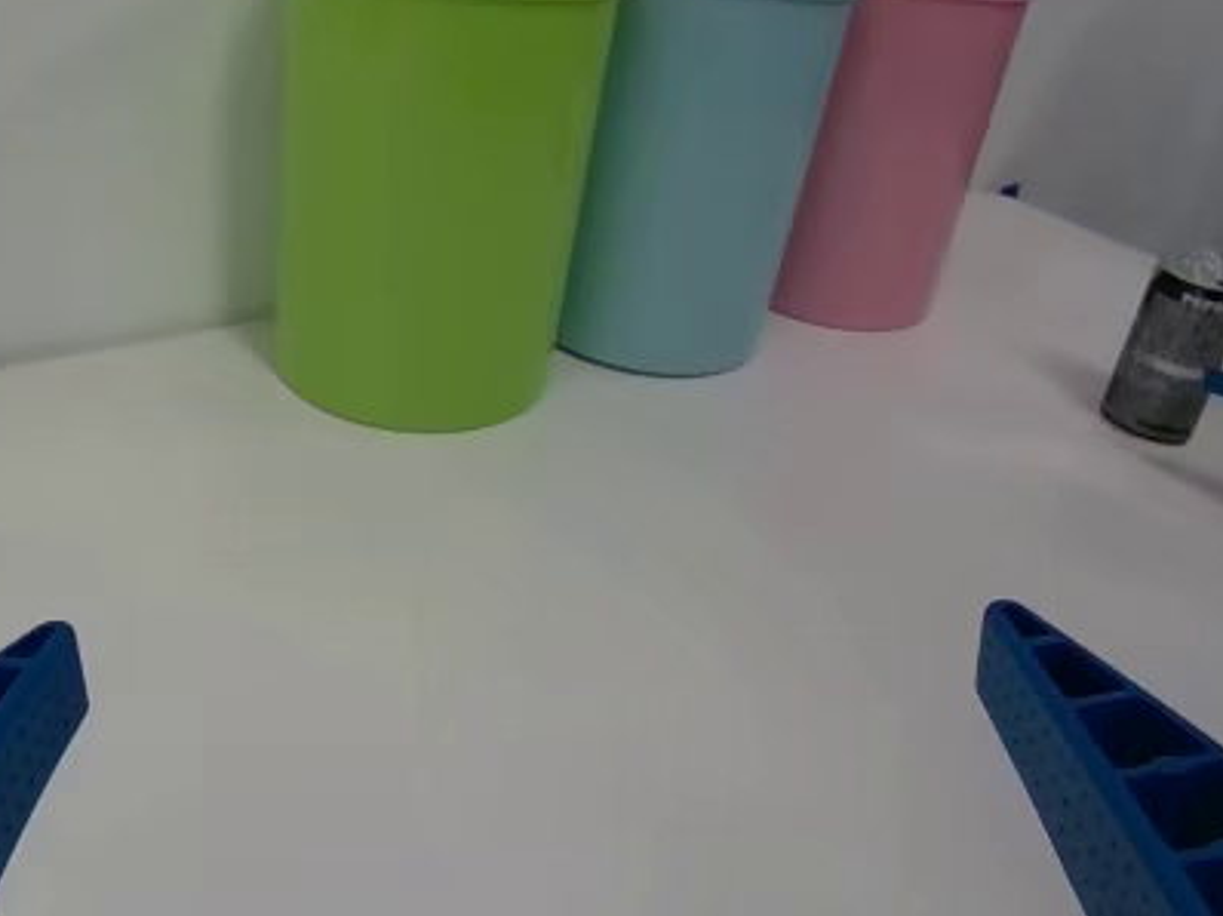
camera to the can at pixel x=1169, y=348 distance pls
64.8 centimeters.
What is the maximum extent of the can at pixel x=1169, y=348?
10.8 centimeters.
